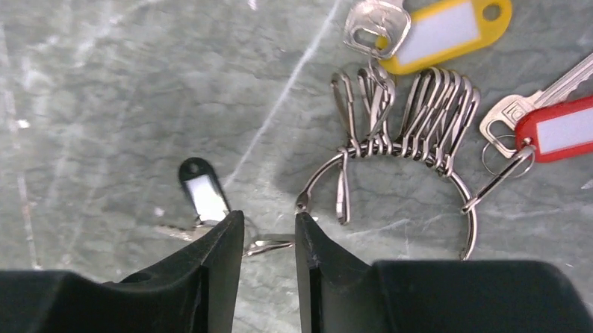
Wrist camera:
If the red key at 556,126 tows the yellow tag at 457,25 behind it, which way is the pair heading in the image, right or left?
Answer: right
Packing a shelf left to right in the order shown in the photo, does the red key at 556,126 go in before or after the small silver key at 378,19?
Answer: after
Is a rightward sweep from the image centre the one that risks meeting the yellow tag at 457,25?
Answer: yes
